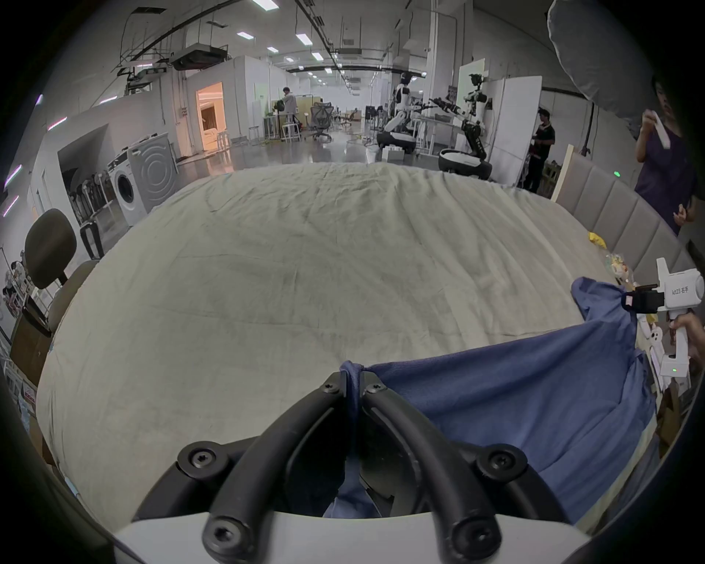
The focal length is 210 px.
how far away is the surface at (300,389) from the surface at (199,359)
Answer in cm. 12.7 cm
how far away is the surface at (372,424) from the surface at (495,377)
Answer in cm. 14.0 cm
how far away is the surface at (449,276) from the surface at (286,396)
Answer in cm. 27.0 cm
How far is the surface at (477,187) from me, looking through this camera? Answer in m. 0.661 m
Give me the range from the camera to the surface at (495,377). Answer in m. 0.145 m
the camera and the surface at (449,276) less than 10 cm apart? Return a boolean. False
